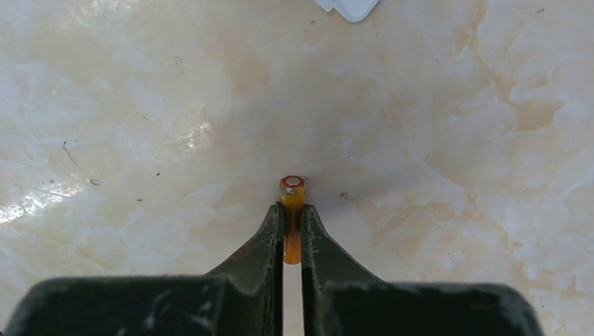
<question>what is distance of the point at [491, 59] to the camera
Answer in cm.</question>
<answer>12.7 centimeters</answer>
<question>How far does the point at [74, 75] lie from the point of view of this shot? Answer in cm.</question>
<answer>11.5 centimeters</answer>
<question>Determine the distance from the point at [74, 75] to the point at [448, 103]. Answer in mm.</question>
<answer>141 millimeters</answer>
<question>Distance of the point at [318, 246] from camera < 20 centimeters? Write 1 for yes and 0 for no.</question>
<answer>1</answer>
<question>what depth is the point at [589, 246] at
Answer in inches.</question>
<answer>7.4 inches</answer>
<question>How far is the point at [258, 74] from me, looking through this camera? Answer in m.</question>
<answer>0.121 meters</answer>
